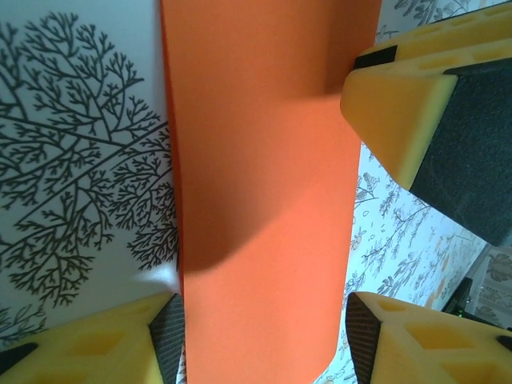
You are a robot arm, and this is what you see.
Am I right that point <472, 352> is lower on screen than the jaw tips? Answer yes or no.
Yes.
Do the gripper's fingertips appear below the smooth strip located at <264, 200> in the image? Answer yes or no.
Yes.
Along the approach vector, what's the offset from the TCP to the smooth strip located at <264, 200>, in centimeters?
About 2.8 cm along the axis.
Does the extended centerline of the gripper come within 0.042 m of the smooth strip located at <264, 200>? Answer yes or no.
Yes.
